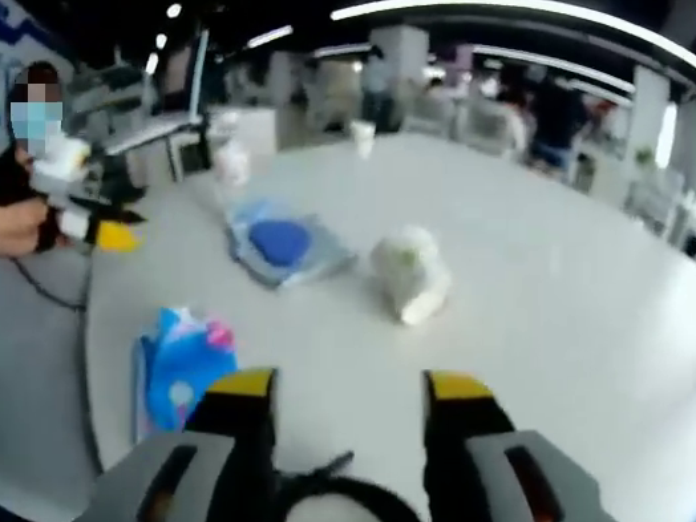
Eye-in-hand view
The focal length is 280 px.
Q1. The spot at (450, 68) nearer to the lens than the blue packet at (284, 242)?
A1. no

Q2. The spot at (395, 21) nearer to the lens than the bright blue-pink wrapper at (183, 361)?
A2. no

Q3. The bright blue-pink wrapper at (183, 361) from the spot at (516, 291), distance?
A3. 37.1 cm

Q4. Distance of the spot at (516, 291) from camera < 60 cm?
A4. yes

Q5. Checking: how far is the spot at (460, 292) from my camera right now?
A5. 31.4 cm

